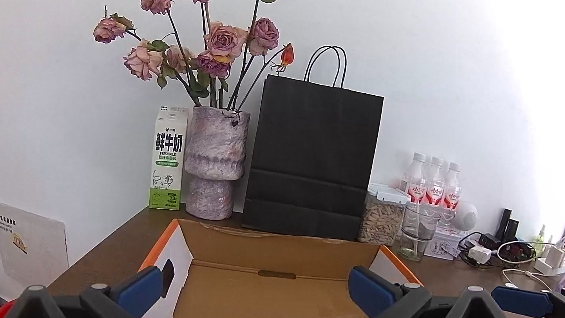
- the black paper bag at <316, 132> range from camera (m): 0.586
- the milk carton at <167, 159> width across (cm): 7.0
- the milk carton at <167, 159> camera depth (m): 0.627
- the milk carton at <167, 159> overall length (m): 0.232
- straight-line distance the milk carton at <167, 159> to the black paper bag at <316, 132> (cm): 32.5
